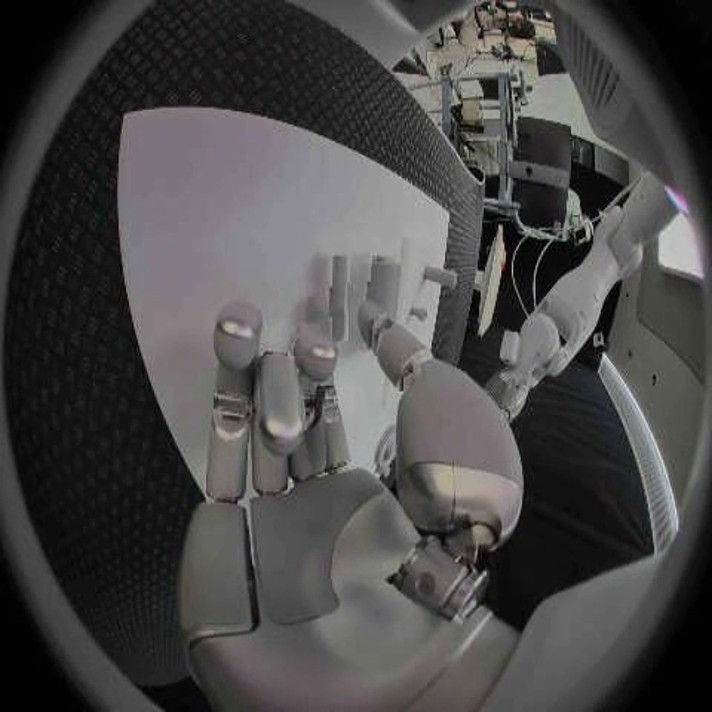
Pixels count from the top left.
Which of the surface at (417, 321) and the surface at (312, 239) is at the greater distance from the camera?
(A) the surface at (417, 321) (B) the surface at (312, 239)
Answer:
(A) the surface at (417, 321)
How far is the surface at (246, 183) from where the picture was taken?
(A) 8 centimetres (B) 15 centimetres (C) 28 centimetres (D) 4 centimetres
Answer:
(A) 8 centimetres
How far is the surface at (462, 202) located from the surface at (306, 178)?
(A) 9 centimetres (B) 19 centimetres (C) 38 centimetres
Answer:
(C) 38 centimetres
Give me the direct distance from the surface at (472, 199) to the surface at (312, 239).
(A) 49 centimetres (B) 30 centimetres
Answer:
(A) 49 centimetres
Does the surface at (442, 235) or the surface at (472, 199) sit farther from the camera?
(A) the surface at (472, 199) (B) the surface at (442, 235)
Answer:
(A) the surface at (472, 199)
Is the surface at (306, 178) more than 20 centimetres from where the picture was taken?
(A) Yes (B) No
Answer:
(B) No
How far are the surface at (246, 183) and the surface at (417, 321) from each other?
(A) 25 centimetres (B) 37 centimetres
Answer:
(A) 25 centimetres
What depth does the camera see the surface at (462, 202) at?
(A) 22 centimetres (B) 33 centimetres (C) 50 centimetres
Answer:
(B) 33 centimetres
